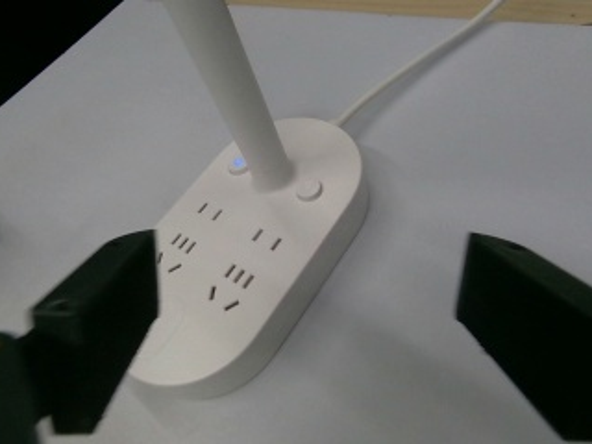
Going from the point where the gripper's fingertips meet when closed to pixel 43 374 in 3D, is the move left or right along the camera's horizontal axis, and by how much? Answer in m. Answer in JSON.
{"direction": "left", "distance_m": 0.043}

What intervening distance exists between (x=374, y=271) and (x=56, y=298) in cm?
17.4

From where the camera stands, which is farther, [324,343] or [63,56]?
[63,56]

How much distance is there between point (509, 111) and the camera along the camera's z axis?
0.253 m

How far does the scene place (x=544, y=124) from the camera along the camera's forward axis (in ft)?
0.788

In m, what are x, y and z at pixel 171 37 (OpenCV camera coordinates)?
(-0.140, -0.207, 0.440)

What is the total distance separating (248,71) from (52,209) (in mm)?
247

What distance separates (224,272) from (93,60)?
0.403 m

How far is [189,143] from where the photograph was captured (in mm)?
324

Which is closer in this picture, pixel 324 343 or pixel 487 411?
pixel 487 411

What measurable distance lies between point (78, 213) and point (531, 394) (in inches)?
12.81

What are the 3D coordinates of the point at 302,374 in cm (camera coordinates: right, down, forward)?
(0.3, 7.5, 19.9)

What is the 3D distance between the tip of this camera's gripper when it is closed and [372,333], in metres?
0.107

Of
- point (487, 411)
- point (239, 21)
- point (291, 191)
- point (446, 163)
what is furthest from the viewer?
point (239, 21)

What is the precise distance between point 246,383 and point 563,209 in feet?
0.593

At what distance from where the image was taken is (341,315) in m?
0.210

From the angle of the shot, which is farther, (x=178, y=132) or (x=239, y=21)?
(x=239, y=21)

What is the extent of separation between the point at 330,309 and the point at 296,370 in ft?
0.116

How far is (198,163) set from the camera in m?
0.307

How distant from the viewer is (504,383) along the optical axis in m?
0.174

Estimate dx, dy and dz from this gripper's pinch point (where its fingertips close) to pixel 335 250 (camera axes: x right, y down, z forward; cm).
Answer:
(2.0, 0.9, 10.5)

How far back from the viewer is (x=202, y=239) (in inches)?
8.80

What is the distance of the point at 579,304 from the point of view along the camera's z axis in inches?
2.75

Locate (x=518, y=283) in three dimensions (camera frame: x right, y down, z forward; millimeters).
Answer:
(43, 12, 81)

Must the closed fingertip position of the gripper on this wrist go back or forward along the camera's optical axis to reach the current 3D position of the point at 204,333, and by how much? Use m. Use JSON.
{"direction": "forward", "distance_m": 0.078}

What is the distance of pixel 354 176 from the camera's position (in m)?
0.221

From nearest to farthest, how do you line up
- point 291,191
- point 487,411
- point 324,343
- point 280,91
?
point 487,411
point 324,343
point 291,191
point 280,91
